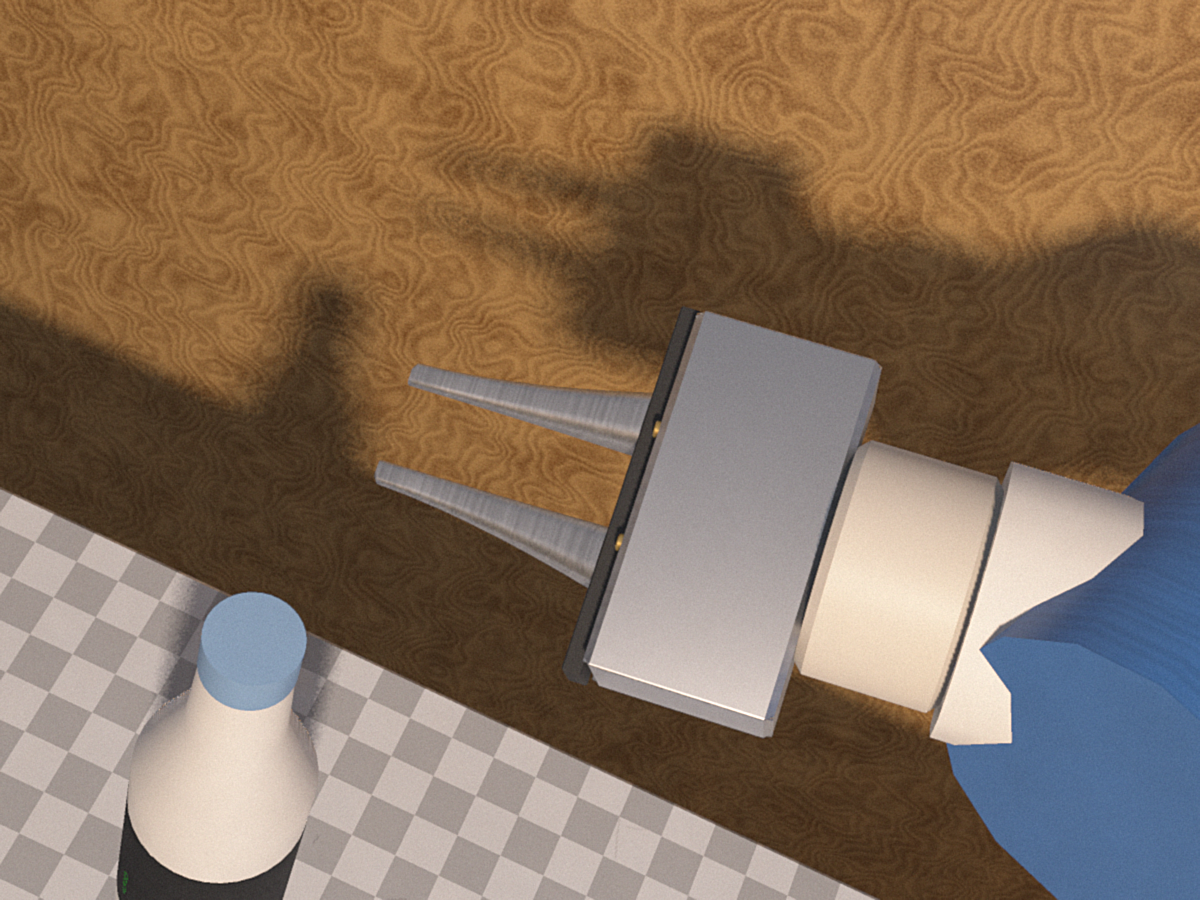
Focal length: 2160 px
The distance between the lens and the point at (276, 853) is 0.700 meters.
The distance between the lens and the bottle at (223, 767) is 0.659 meters.
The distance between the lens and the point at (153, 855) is 0.701 meters.
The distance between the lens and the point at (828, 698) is 1.176 meters.
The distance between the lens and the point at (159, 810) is 0.679 meters.
